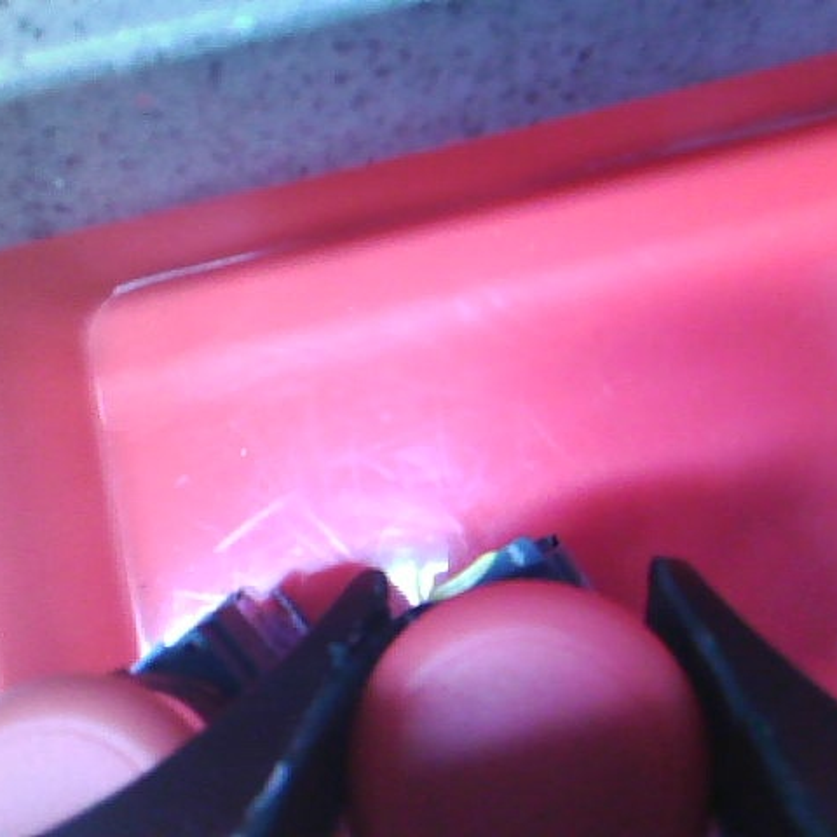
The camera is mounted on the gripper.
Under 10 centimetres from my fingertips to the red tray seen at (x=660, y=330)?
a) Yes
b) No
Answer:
a
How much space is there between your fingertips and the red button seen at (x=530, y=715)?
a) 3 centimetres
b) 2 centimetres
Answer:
a
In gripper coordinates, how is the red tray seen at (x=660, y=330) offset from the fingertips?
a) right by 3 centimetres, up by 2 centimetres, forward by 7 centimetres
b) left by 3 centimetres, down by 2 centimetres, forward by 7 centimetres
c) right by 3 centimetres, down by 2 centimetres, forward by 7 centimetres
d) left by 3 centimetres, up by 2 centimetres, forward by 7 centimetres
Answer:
a
